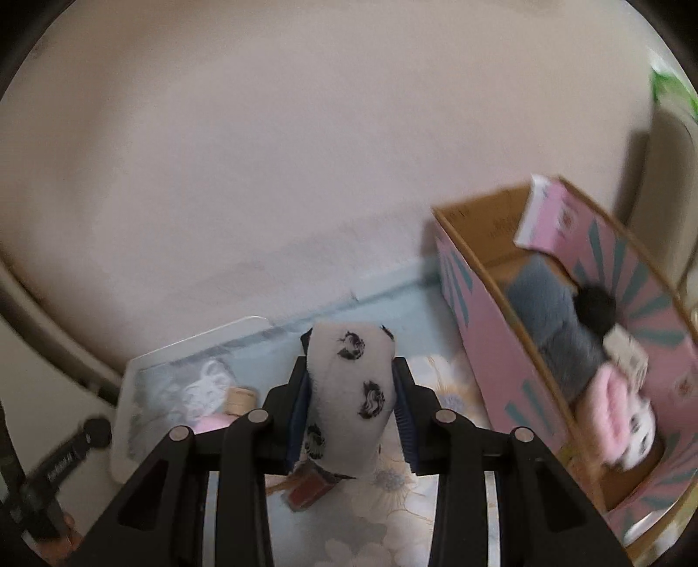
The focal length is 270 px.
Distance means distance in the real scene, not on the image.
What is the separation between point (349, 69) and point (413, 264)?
19.0 centimetres

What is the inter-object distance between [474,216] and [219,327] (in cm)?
29.3

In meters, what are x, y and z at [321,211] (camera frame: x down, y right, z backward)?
(-0.069, -0.022, -0.207)

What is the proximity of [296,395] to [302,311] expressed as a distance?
203mm

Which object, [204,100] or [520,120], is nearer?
[204,100]

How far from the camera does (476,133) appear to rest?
0.17m

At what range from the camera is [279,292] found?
26.3 cm

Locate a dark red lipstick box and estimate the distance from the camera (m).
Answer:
(308,491), 0.167 m

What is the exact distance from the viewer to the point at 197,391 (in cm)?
26.4

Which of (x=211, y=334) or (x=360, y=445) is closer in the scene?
(x=360, y=445)

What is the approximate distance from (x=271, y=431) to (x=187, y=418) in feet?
0.87

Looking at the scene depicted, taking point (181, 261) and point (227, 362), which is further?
point (227, 362)

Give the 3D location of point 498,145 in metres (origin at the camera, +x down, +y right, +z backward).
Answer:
(-0.132, 0.129, -0.179)

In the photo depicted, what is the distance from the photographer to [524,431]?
0.06 metres

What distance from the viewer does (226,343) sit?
0.30 meters

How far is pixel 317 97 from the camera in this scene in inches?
5.56

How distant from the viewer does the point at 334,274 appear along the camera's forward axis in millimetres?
259

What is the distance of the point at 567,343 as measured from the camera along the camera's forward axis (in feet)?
0.48
